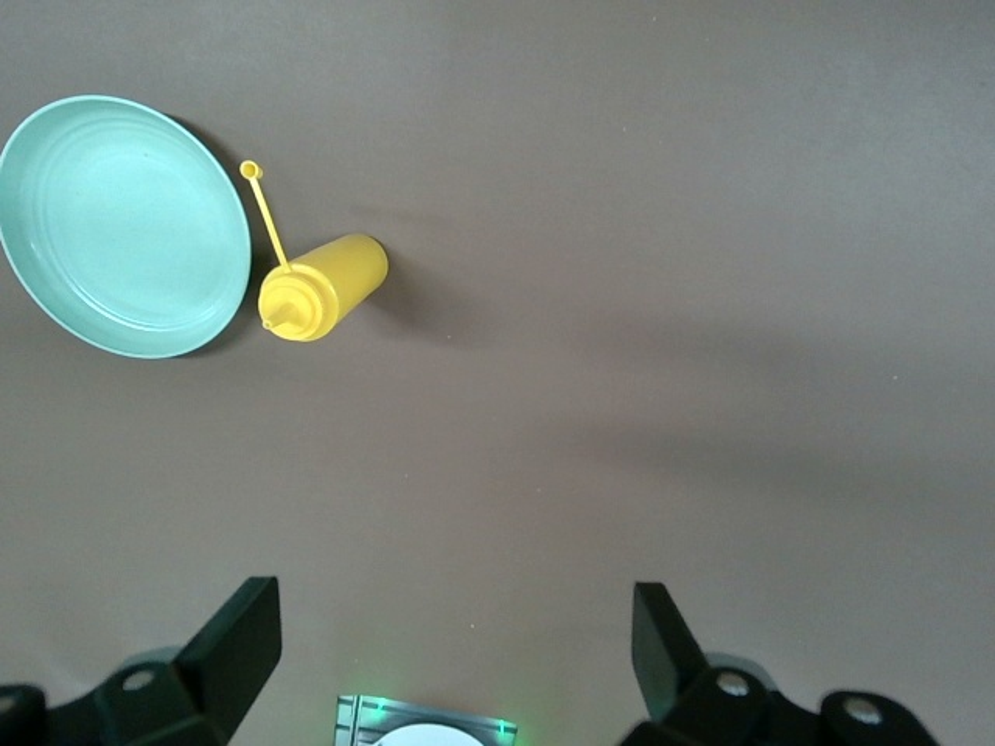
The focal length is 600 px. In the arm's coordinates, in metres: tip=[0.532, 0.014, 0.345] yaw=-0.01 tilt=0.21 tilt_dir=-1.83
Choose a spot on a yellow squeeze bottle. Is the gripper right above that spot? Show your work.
Yellow squeeze bottle: at (308, 294)
Where the gripper would land: (505, 316)
Error right in the picture ≈ -0.106 m
Error up in the picture ≈ 0.046 m
Picture right, in the arm's axes = (cos(yaw), sin(yaw)) = (cos(-0.01), sin(-0.01)) = (1.000, -0.010)
Picture up, in the arm's axes = (-sin(yaw), cos(yaw)) = (0.010, 1.000)
Move = error right * picture right + error up * picture up = -0.106 * (1.000, -0.010) + 0.046 * (0.010, 1.000) = (-0.106, 0.047) m
Goal = tip + move = (0.532, 0.014) + (-0.106, 0.047) = (0.426, 0.061) m
Length of the move = sqrt((-0.106)^2 + 0.047^2) = 0.116 m
Lined up (within 0.02 m)? 0.116 >= 0.02, so no
